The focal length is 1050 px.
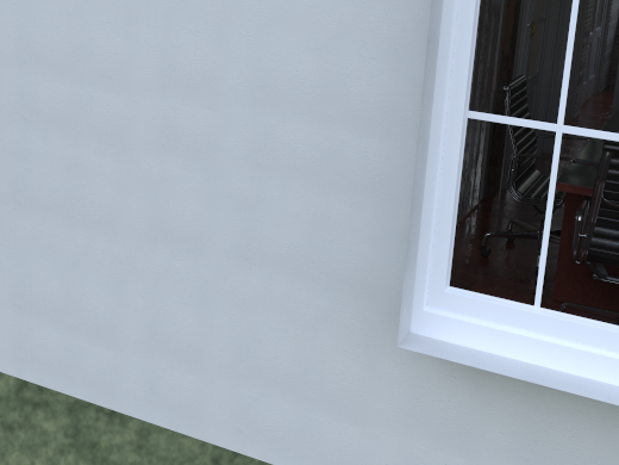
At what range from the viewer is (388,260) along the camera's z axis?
3.59 m

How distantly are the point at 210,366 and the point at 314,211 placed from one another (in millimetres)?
767

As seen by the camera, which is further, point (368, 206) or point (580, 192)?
point (580, 192)

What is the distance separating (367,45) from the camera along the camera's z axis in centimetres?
341

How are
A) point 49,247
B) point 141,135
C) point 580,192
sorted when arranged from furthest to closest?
point 580,192
point 49,247
point 141,135

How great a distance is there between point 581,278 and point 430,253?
8.17 feet

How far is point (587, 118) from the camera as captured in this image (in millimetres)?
10286

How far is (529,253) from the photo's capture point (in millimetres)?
6428

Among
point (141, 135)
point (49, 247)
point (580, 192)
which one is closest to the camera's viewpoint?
point (141, 135)

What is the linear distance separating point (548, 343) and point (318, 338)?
0.82m

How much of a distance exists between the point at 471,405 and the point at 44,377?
1761 millimetres

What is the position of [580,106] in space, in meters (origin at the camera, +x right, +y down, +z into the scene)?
(2.60, -1.22, 10.41)

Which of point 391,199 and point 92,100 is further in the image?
point 92,100

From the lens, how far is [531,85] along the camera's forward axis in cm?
826

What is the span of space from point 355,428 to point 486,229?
126 inches

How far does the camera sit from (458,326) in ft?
11.2

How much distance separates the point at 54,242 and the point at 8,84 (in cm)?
65

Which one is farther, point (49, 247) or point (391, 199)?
point (49, 247)

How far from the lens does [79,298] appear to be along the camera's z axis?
164 inches

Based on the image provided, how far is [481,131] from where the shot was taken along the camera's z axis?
274 inches

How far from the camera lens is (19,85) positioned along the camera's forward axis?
13.1ft

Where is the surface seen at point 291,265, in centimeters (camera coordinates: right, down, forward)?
(-7, 11, 374)

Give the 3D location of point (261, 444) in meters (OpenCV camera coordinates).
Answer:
(-0.18, 0.77, 3.99)
